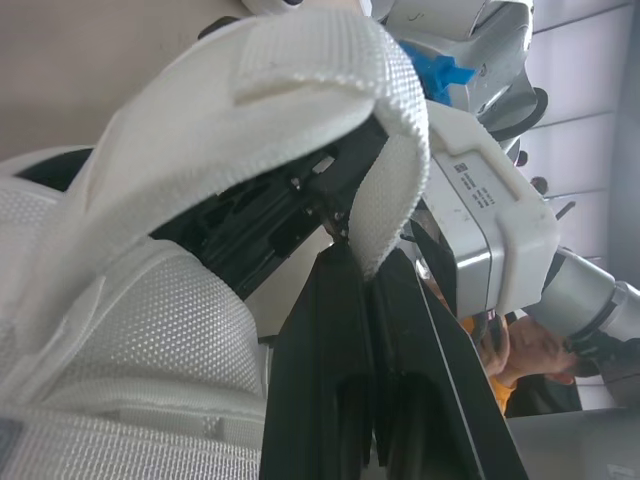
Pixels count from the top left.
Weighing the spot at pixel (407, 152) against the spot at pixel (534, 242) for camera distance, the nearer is the spot at pixel (407, 152).
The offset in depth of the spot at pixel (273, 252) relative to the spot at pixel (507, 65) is -4.1 cm.
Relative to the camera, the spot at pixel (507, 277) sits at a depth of 10.1 cm.
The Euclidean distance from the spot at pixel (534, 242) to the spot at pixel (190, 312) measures 8.4 cm.
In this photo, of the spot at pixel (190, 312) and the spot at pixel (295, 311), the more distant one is the spot at pixel (190, 312).
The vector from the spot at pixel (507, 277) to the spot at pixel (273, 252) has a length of 7.1 cm.
